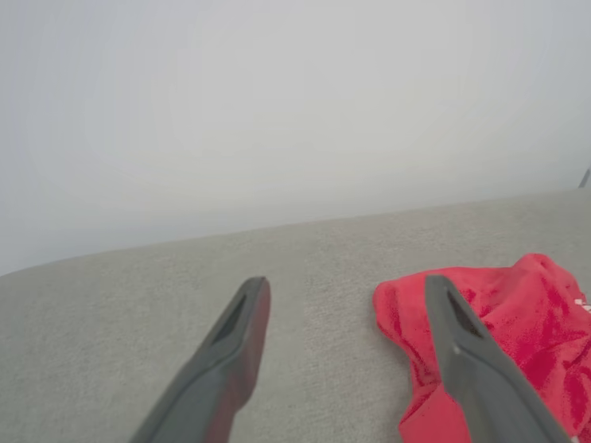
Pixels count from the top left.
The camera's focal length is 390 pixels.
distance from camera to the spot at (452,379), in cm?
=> 7.7
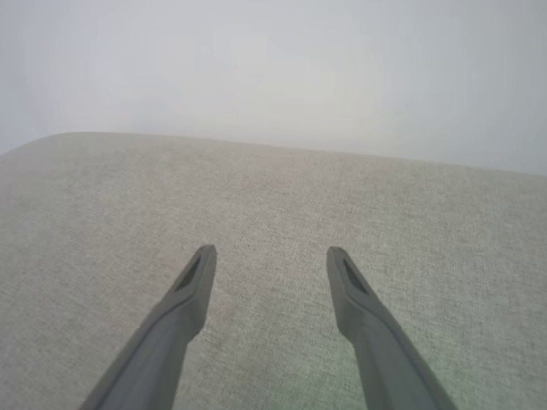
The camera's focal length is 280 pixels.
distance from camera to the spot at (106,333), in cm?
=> 16.4
